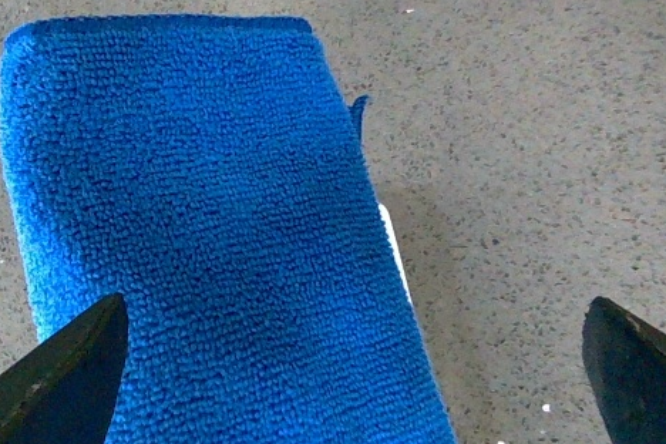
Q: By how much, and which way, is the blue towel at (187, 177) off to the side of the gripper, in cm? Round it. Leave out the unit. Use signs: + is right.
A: -4
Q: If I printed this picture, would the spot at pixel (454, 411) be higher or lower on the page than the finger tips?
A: lower
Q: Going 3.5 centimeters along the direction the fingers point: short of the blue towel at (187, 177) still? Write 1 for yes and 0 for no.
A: 1
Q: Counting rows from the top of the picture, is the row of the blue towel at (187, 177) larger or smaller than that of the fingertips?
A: smaller
